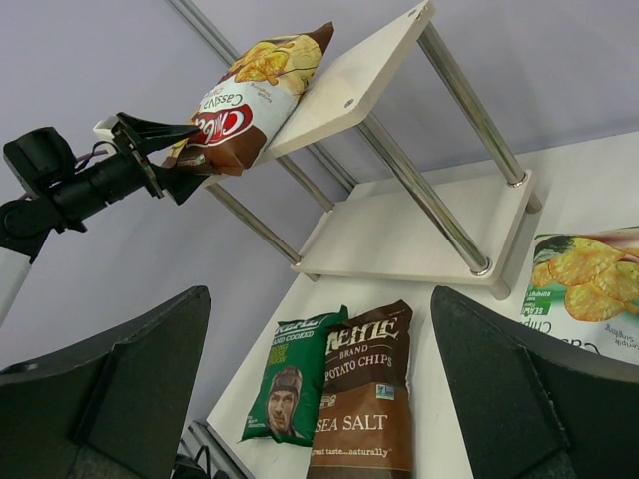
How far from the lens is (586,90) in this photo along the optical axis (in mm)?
572

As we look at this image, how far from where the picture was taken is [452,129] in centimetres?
76.6

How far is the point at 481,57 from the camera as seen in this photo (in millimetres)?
614

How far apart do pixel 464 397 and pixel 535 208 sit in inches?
22.37

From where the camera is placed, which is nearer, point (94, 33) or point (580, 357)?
point (580, 357)

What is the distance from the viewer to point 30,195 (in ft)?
1.580

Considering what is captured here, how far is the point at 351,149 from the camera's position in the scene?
0.994 metres

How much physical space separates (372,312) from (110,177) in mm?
426

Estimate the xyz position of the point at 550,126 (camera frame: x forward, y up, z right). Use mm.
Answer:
(649, 197, 381)

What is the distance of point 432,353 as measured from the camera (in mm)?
564

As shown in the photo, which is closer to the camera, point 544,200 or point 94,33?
point 544,200

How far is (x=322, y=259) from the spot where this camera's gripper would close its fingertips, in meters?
0.675

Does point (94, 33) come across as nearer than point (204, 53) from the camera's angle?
Yes

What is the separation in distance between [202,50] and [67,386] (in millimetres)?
974

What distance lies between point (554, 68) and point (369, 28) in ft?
0.999

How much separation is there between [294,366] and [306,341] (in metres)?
0.047

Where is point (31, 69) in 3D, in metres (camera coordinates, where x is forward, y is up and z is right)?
(0.716, 0.323, -0.541)

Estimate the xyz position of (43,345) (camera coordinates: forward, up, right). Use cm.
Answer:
(73.1, -19.3, -53.0)

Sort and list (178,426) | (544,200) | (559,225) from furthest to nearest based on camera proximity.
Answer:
(544,200)
(559,225)
(178,426)

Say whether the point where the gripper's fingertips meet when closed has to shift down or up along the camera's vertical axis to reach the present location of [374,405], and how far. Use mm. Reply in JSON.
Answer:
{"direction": "down", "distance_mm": 191}

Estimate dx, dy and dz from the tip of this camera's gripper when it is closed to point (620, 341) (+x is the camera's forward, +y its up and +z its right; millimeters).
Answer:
(196, -68, 268)

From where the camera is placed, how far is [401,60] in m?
0.411

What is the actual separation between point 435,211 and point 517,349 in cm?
38.9

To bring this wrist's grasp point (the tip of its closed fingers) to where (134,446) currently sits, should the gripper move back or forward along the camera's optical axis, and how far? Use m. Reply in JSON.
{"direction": "back", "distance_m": 0.058}

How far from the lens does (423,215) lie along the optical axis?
68.2cm

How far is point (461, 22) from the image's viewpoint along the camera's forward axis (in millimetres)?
587

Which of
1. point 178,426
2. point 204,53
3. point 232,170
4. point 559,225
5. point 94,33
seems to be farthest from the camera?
point 204,53
